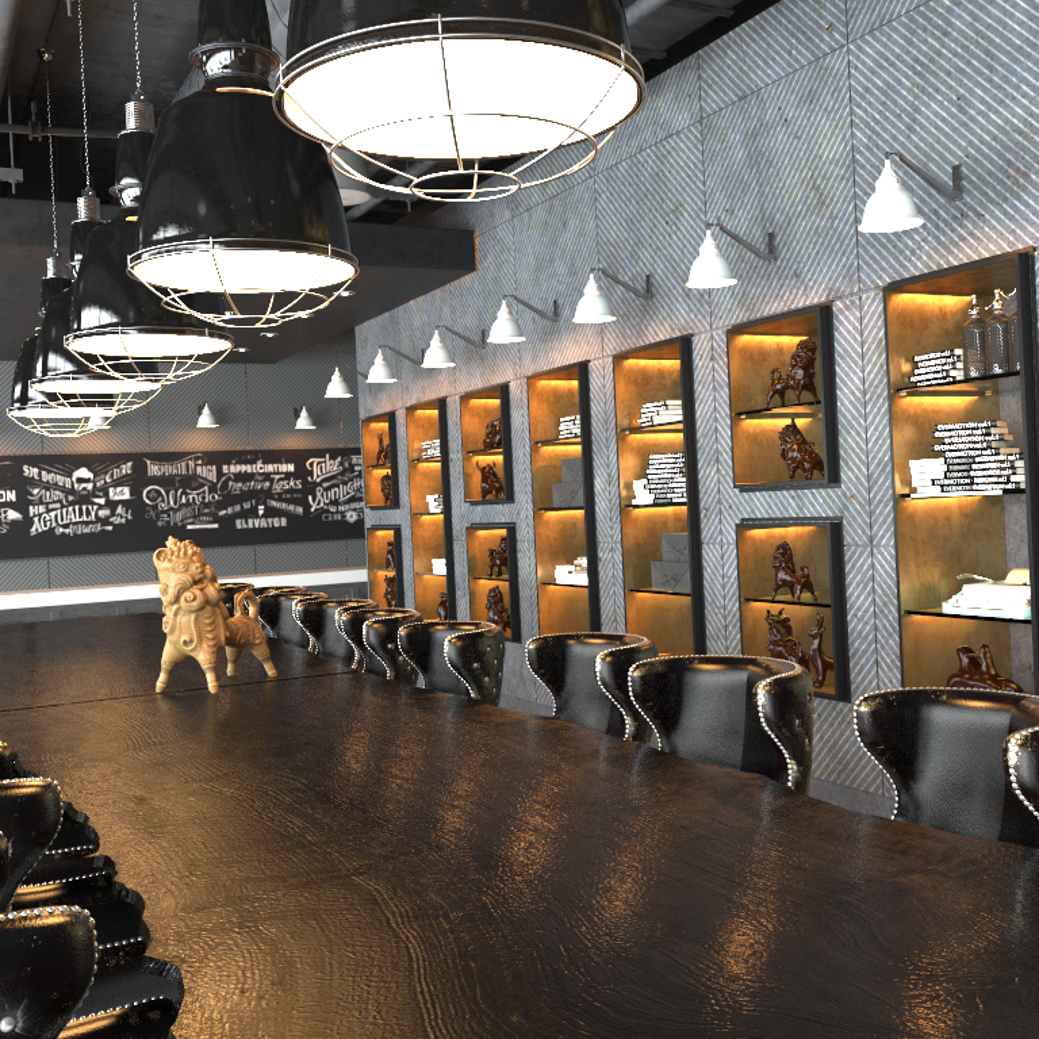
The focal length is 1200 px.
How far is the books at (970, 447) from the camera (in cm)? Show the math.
Edges: (931, 448), (1007, 448)
True span ≈ 31.5 cm
Span in the image = 1007 - 931 = 76 px
Distance from the camera = focal length × true span / span in the image = 1200 × 31.5 / 76 = 497.4 cm
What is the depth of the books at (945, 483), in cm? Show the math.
Edges: (913, 484), (969, 484)
True span ≈ 23.0 cm
Span in the image = 969 - 913 = 56 px
Distance from the camera = focal length × true span / span in the image = 1200 × 23.0 / 56 = 492.9 cm
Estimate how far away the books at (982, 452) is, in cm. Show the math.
Edges: (944, 451), (1021, 452)
True span ≈ 31.3 cm
Span in the image = √((1021 - 944)² + (452 - 451)²) = 77 px
Distance from the camera = focal length × true span / span in the image = 1200 × 31.3 / 77 = 487.8 cm
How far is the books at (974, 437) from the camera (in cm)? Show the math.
Edges: (943, 436), (1013, 436)
True span ≈ 28.8 cm
Span in the image = 1013 - 943 = 70 px
Distance from the camera = focal length × true span / span in the image = 1200 × 28.8 / 70 = 493.7 cm
